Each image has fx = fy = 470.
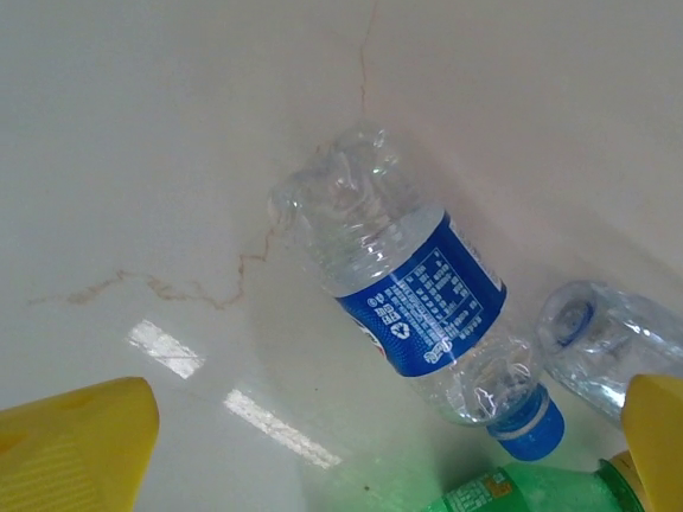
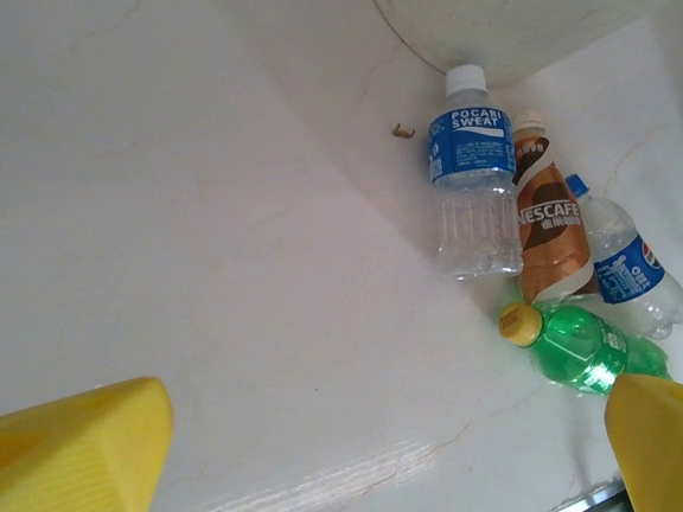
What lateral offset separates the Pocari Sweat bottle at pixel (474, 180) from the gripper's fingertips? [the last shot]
0.062 m to the right
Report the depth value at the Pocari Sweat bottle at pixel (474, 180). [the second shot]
0.324 m
